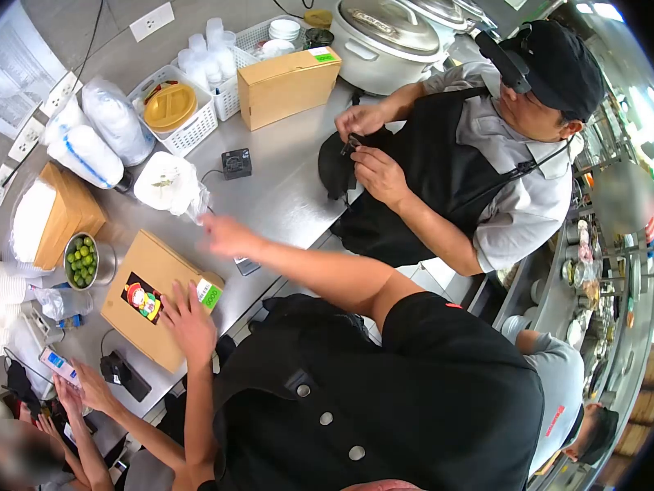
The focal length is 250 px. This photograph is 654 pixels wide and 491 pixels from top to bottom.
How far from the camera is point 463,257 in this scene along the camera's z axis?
1.658 feet

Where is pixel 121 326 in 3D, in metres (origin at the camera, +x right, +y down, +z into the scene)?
(-0.510, 0.203, 0.446)

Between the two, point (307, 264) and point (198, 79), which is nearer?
point (307, 264)

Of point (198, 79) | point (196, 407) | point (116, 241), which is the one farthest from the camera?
point (116, 241)

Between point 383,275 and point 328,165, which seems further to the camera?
point 328,165

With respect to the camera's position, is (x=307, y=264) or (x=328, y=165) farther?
(x=328, y=165)

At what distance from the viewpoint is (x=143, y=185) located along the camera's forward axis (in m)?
0.530

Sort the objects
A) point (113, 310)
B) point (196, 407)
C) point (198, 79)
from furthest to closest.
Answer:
point (198, 79)
point (113, 310)
point (196, 407)

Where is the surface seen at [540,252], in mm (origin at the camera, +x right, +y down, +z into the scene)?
(1663, 48, 1419)

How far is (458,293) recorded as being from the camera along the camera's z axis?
176.5 cm

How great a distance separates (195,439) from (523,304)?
1.907m

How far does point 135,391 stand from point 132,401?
0.039m

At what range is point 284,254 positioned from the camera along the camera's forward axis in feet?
1.350

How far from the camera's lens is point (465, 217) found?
0.503 metres

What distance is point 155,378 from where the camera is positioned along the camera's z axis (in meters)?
0.511

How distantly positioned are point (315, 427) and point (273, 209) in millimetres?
574

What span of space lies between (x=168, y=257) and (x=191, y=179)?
20.7 cm

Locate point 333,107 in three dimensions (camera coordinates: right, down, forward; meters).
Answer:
(0.028, -0.466, 0.760)

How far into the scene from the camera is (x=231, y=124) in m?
0.685

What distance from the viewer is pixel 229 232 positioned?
1.401ft

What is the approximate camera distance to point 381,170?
0.468 m

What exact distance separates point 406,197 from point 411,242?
1.150 ft

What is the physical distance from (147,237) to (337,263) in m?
0.459
